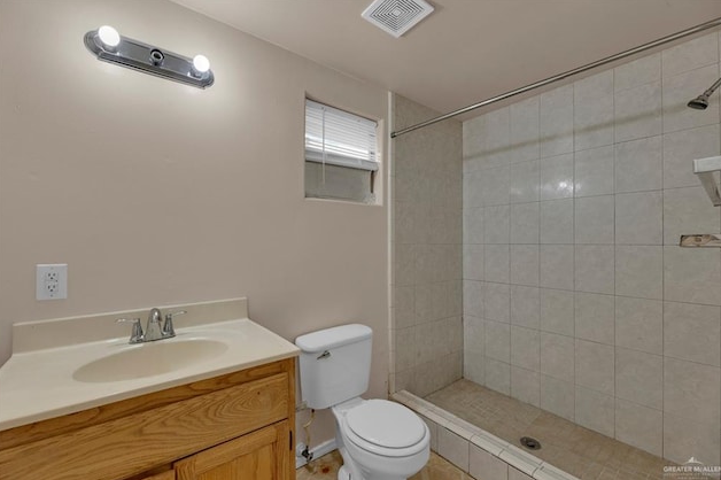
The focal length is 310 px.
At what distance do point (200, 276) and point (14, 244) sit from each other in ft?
1.93

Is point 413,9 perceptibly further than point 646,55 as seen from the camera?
No

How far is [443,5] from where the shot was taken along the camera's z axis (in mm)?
1367

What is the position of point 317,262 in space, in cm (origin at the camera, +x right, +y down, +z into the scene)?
(-24, 13, 179)

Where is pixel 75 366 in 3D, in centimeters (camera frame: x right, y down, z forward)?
(-89, 40, 99)

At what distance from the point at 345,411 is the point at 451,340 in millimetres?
1240

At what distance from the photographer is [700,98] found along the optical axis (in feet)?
4.24

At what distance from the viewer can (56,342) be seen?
111 centimetres

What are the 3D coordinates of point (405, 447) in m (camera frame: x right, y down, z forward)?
(0.19, 0.85, 1.29)

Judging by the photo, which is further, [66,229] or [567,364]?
[567,364]

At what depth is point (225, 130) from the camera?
1.48 m

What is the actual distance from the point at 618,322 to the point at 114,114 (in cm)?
275

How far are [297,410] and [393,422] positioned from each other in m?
0.56

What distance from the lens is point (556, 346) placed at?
211 centimetres

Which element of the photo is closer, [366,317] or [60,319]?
[60,319]

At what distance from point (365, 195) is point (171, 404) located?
1551 mm

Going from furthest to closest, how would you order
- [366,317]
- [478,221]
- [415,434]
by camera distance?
[478,221]
[366,317]
[415,434]

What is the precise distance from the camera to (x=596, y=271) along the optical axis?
194 centimetres

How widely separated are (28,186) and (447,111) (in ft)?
8.12

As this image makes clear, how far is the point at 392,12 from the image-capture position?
4.58ft

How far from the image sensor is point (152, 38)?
131cm

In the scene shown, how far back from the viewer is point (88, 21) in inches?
46.7

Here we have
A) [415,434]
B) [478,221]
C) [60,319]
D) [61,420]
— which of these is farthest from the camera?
[478,221]
